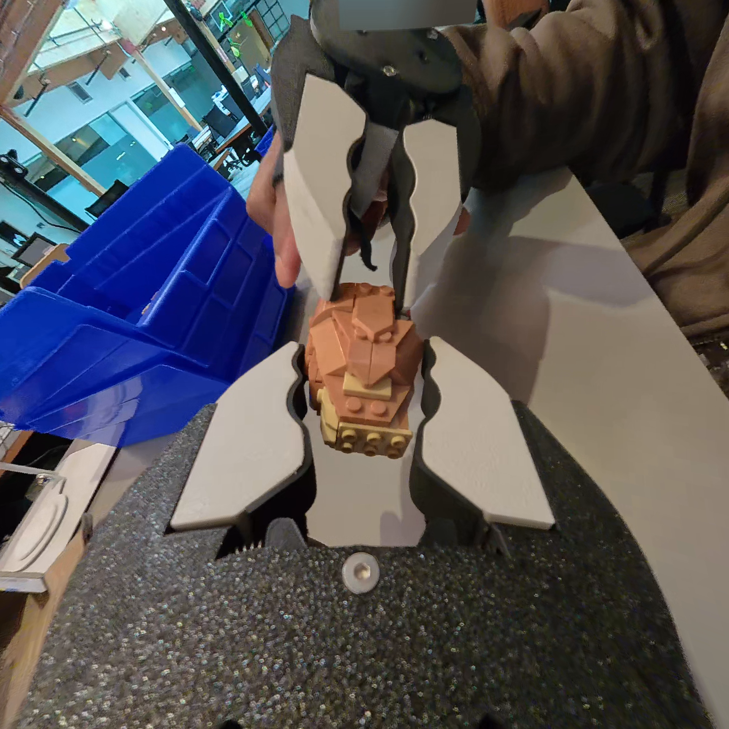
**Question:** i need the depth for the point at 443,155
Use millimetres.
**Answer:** 134 mm from the camera.

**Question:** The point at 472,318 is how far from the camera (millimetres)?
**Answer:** About 232 mm.

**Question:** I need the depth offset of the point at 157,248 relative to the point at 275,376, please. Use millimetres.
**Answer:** Approximately 273 mm.

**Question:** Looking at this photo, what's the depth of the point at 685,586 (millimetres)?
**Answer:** Maybe 115 mm.

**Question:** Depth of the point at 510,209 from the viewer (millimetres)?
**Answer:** Depth: 278 mm.

